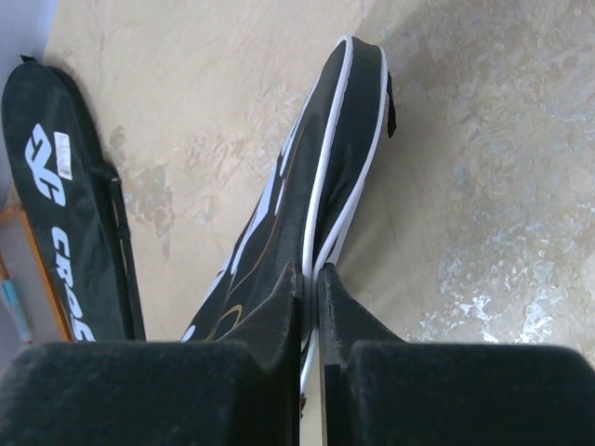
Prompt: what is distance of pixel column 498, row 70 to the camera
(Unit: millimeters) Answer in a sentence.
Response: The estimated depth of pixel column 498, row 70 from the camera is 256 millimeters.

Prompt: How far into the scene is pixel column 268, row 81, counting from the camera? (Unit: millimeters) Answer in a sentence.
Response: From the lens, pixel column 268, row 81 is about 362 millimeters away.

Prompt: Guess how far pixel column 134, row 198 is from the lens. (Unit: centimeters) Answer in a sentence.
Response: From the lens, pixel column 134, row 198 is about 51.4 centimeters away.

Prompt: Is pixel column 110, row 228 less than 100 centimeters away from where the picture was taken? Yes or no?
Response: Yes.

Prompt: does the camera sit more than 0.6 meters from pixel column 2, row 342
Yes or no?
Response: Yes.

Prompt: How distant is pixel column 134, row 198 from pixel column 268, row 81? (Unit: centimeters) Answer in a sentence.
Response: A string stretched from pixel column 268, row 81 to pixel column 134, row 198 would measure 25.3 centimeters.

